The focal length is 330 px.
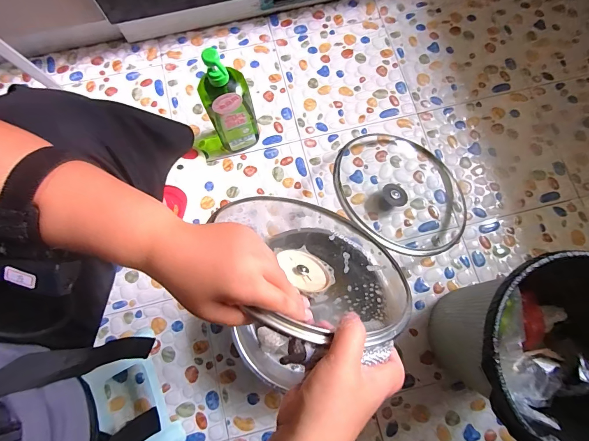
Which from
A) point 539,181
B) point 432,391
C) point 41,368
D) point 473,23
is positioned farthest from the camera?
point 473,23

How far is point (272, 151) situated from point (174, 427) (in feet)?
2.04

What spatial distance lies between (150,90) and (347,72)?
0.51 metres

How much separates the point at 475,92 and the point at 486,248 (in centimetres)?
39.4

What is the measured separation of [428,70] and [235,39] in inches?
20.22

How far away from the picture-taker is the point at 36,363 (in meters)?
0.29

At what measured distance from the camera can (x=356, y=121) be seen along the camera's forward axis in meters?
0.81

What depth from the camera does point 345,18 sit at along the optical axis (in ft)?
2.91

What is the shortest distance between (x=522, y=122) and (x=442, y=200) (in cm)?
28.9

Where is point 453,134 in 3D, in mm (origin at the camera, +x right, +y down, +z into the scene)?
(390, -210, 800)

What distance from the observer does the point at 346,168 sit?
780 mm

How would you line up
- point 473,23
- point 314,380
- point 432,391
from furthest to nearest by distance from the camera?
point 473,23 > point 432,391 > point 314,380

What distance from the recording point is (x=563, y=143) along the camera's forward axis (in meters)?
0.78

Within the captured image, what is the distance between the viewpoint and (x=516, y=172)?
2.515 ft

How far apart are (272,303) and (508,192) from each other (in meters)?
0.72

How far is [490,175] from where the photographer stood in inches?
30.31

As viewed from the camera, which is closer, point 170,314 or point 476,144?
point 170,314

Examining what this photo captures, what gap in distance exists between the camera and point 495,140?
31.25 inches

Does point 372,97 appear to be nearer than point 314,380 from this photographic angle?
No

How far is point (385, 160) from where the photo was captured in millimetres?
785

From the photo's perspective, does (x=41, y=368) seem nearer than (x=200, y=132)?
Yes

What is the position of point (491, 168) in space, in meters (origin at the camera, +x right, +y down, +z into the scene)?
(0.466, -0.124, 0.776)

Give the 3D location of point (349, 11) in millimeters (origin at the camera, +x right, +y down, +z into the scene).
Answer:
(151, -570, 891)
